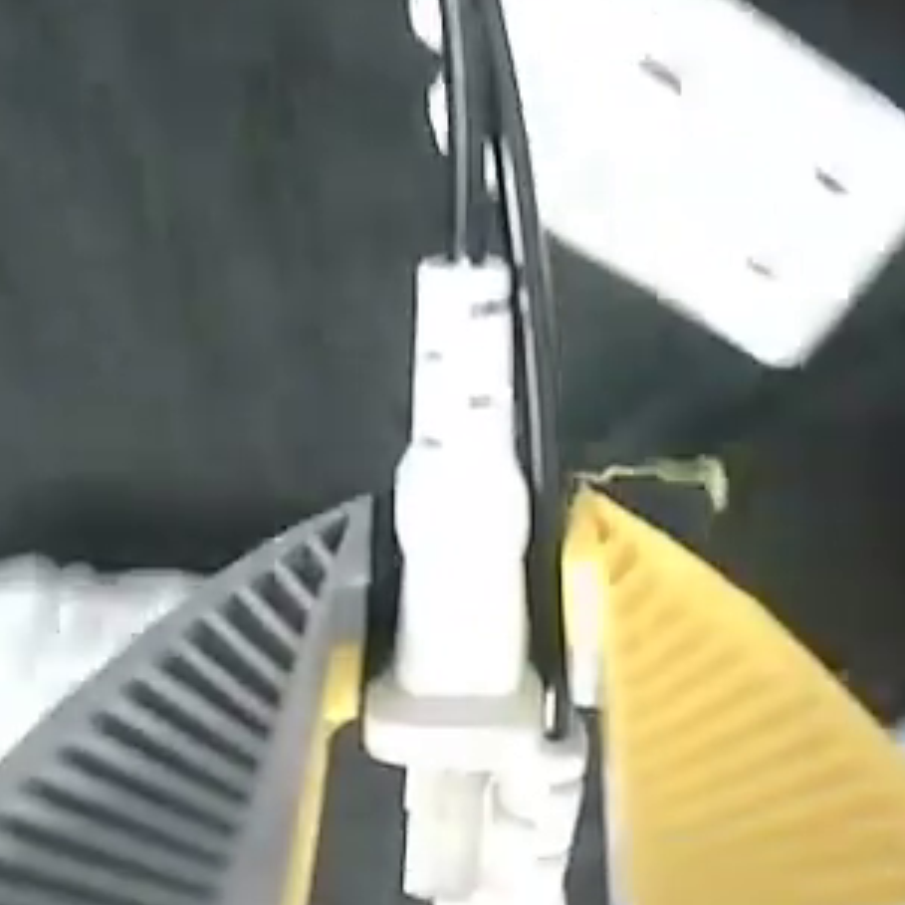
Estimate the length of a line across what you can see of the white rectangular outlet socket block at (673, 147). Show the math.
Actual span ≈ 3.3 cm
Opposite edges: (597, 262), (762, 14)
Apparent span = sqrt((762 - 597)^2 + (262 - 14)^2) = 298 px
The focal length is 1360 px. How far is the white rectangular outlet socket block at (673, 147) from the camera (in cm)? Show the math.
Depth = focal length * actual span / apparent span = 1360 * 3.3 / 298 = 15.1 cm
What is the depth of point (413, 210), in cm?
17.1
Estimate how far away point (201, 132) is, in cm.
16.6
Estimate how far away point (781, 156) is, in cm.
15.0
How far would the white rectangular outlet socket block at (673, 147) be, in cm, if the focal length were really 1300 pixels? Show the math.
Depth = focal length * actual span / apparent span = 1300 * 3.3 / 298 = 14.4 cm
